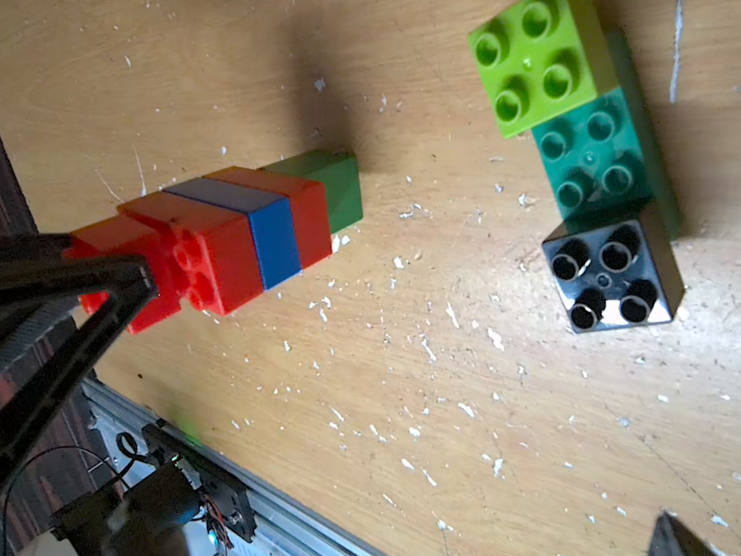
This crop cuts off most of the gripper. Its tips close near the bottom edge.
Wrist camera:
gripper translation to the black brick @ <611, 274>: Right by 0.059 m / up by 0.018 m / forward by 0.070 m.
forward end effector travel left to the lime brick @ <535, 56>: 0.088 m.
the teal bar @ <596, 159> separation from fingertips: 0.118 m.
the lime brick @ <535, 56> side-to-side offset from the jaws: Right by 0.034 m.
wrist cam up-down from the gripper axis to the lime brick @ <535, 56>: Up by 0.072 m.
